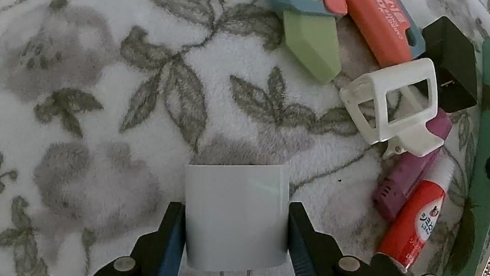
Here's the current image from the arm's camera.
Judging by the image, how wide do you think the white boxy plastic charger plug is (inches)? Digits only. Answer: 1.6
How far off is the white boxy plastic charger plug at pixel (236,217) from the grey-and-white floral fleece blanket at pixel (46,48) (inches)? Digits only. Answer: 5.0
